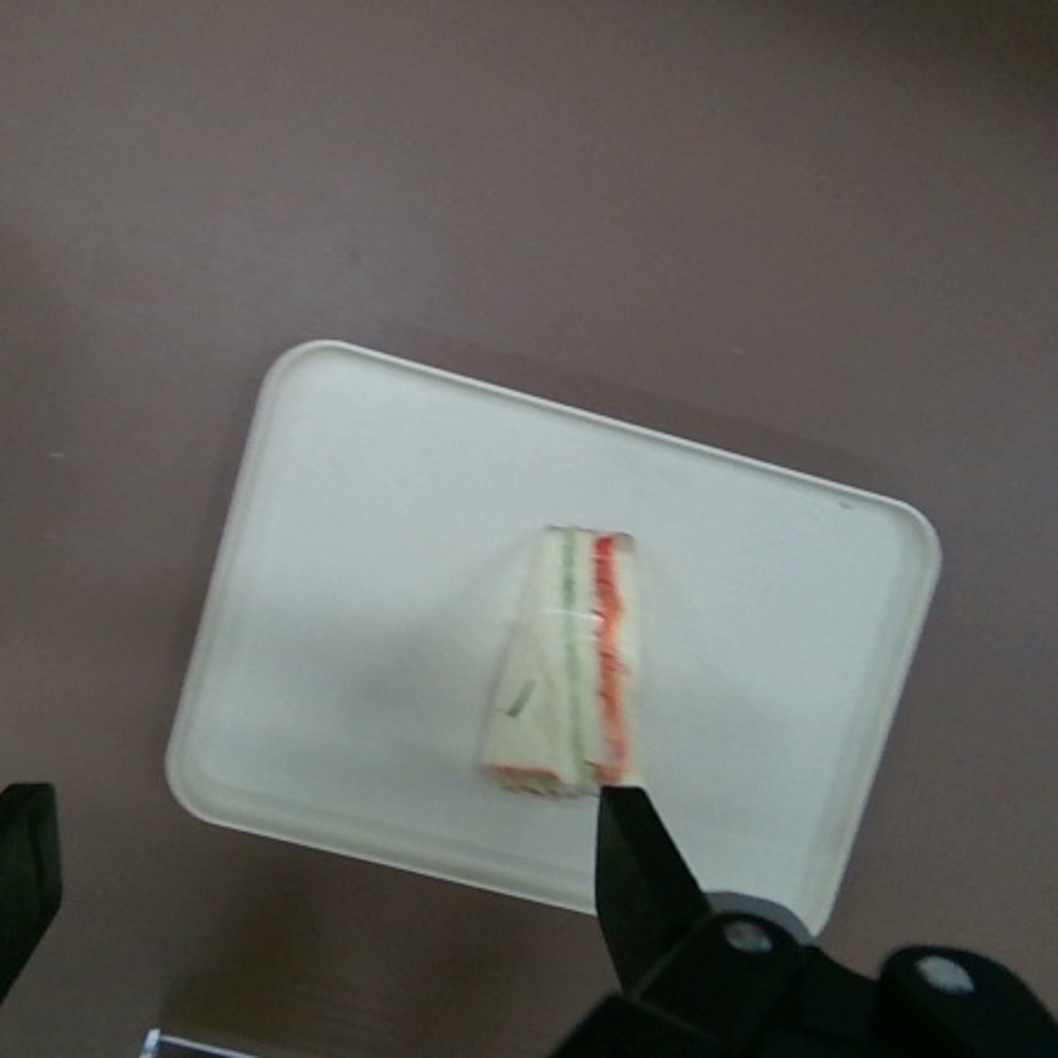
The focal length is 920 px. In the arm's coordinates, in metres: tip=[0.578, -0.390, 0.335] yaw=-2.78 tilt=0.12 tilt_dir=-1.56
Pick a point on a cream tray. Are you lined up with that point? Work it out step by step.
Cream tray: pixel (376, 563)
Spot straight below the gripper: (351, 571)
Gap right in the image ≈ 0.013 m
Gap up in the image ≈ 0.005 m
Image right, in the arm's axes = (cos(yaw), sin(yaw)) = (cos(-2.78), sin(-2.78)) = (-0.935, -0.354)
Image up, in the arm's axes = (-sin(yaw), cos(yaw)) = (0.354, -0.935)
Move = gap right × image right + gap up × image up = 0.013 × (-0.935, -0.354) + 0.005 × (0.354, -0.935) = (-0.010, -0.009) m
Target = tip + move = (0.578, -0.390) + (-0.010, -0.009) = (0.568, -0.399) m
Length of the move = √((-0.010)² + (-0.009)²) = 0.013 m
Lined up (within 0.02 m)? 0.013 < 0.02, so yes
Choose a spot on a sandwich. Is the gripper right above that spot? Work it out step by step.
Sandwich: pixel (572, 667)
Spot straight below the gripper: (351, 571)
Gap right in the image ≈ 0.116 m
Gap up in the image ≈ -0.050 m
Image right, in the arm's axes = (cos(yaw), sin(yaw)) = (cos(-2.78), sin(-2.78)) = (-0.935, -0.354)
Image up, in the arm's axes = (-sin(yaw), cos(yaw)) = (0.354, -0.935)
Move = gap right × image right + gap up × image up = 0.116 × (-0.935, -0.354) + (-0.050) × (0.354, -0.935) = (-0.126, 0.006) m
Target = tip + move = (0.578, -0.390) + (-0.126, 0.006) = (0.452, -0.384) m
Length of the move = √((-0.126)² + 0.006²) = 0.126 m
Lined up (within 0.02 m)? 0.126 ≥ 0.02, so no
